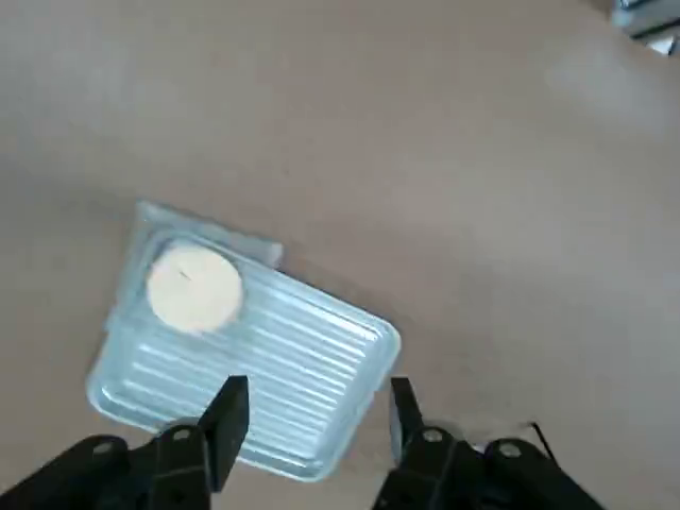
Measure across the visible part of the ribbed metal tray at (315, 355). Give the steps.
Real span ≈ 26.6 cm
Opposite edges: (114, 312), (368, 404)
Apparent span = √((368 - 114)² + (404 - 312)²) = 270 px
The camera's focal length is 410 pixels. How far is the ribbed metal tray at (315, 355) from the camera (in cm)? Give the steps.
Distance from the camera = focal length × real span / apparent span = 410 × 26.6 / 270 = 40.4 cm
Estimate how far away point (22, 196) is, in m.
0.350
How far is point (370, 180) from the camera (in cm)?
39.1
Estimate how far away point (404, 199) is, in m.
0.400
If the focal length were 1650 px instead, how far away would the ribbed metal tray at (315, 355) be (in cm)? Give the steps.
Distance from the camera = focal length × real span / apparent span = 1650 × 26.6 / 270 = 162.6 cm
